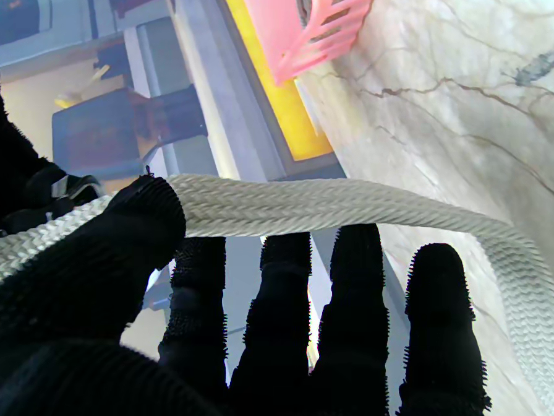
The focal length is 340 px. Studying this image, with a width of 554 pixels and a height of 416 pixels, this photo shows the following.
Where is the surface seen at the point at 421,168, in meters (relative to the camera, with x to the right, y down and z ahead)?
(0.119, -0.032, 0.286)

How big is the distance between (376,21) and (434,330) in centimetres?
25.1

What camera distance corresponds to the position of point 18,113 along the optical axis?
59.8 cm

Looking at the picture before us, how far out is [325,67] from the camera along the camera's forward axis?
43.8 centimetres

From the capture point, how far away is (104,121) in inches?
22.76

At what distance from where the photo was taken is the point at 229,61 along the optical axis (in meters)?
0.630

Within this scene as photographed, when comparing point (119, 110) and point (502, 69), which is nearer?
point (502, 69)

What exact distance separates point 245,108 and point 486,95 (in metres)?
0.438

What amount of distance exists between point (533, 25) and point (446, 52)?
62mm

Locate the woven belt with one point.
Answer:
[322, 207]

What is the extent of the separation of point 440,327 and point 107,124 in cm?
60.8

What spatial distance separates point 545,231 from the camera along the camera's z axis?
178mm

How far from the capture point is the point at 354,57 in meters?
0.337

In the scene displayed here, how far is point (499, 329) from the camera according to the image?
0.819ft

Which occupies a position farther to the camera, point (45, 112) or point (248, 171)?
point (45, 112)

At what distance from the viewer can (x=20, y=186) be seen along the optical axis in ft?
0.631

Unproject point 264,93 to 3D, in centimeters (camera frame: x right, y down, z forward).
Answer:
(-2.1, -19.5, 59.1)

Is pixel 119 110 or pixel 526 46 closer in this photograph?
pixel 526 46
